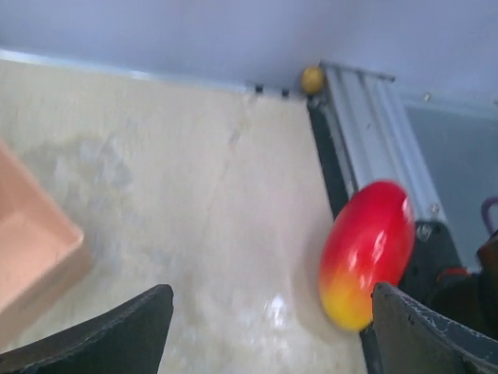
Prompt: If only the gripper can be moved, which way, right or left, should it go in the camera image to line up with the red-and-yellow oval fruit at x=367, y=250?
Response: Right.

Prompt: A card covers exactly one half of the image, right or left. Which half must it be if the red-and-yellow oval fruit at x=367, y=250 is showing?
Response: Left.

